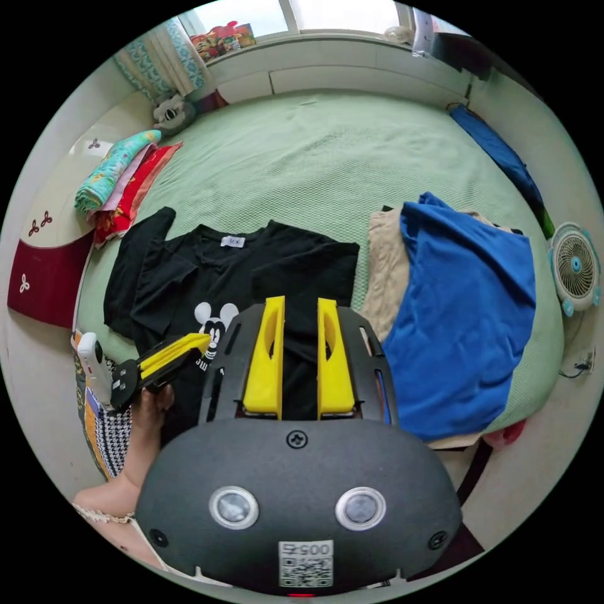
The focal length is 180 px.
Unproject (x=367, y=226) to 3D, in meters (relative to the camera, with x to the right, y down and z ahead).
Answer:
(0.131, -0.165, 0.330)

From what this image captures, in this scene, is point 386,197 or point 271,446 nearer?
point 271,446

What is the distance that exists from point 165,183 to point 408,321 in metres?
1.017

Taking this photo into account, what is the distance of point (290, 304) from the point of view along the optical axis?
32.6 cm

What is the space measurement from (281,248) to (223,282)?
0.147 metres

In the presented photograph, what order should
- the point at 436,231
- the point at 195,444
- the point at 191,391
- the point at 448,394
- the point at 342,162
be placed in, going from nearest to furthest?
the point at 195,444 → the point at 448,394 → the point at 436,231 → the point at 191,391 → the point at 342,162

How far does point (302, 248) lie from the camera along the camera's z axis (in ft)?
1.117

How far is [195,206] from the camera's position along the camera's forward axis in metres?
0.436

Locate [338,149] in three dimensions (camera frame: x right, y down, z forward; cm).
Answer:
(10.7, -47.7, 40.6)

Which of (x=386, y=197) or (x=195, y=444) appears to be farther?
(x=386, y=197)

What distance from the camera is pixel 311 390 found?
0.963 feet

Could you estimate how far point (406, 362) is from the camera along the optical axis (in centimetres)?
18.3

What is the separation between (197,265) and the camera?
0.382 meters

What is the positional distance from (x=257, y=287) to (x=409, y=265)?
0.904 feet

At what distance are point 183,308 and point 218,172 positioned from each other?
0.476 metres

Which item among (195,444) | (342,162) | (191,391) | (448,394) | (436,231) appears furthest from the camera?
(342,162)

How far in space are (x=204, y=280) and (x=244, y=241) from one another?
0.433 ft

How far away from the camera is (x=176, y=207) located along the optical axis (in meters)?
0.455

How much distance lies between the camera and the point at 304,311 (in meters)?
0.319

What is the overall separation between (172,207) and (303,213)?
489 millimetres

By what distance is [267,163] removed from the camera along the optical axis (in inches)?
16.91

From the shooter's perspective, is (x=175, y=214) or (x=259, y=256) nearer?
(x=259, y=256)

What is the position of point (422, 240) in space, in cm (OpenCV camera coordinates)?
(15.4, -8.4, 18.9)
